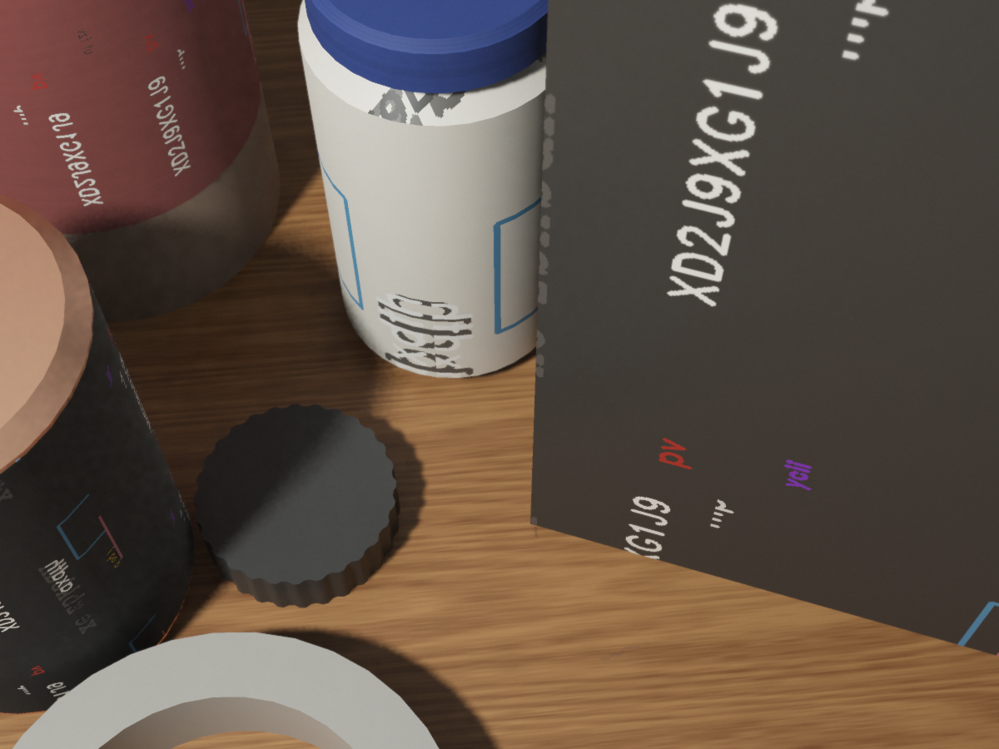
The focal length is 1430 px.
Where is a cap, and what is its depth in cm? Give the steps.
Position in the image: (298, 505)
Endpoints: (197, 523), (396, 488)
Span in the image = √((396 - 197)² + (523 - 488)²) = 202 px
Physical span ≈ 4.8 cm
Depth = focal length · physical span / span in the image = 1430 · 4.8 / 202 = 34.0 cm
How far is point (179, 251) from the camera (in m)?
0.376
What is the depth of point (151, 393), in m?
0.380
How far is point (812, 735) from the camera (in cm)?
33.2
